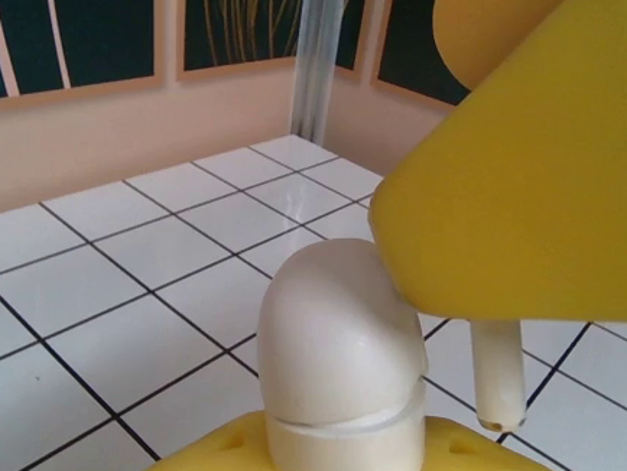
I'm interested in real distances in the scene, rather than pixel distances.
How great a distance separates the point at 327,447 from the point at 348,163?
762 mm

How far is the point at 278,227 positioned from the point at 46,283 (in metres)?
0.241

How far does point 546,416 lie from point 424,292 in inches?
17.17

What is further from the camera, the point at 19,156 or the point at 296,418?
the point at 19,156

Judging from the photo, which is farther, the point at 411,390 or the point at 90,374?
the point at 90,374

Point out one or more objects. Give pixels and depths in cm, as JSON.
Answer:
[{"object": "white earbud", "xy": [497, 373], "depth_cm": 6.9}, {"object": "white charging case", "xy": [335, 360], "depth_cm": 6.4}]

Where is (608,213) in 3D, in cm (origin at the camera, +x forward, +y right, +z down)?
(4.8, 2.5, -0.2)

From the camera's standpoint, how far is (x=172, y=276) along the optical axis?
1.739 ft

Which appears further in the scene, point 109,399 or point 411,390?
point 109,399

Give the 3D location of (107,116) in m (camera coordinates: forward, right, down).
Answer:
(0.647, -0.231, -0.133)

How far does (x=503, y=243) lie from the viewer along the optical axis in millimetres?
54

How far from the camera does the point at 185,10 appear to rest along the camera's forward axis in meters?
0.670

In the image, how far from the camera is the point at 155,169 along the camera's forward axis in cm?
73.1

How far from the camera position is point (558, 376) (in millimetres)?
482

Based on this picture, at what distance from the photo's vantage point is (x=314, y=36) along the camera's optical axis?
2.747 ft

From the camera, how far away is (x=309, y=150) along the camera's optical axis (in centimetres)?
83.5

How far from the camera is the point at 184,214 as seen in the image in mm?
630

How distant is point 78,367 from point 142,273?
0.126m
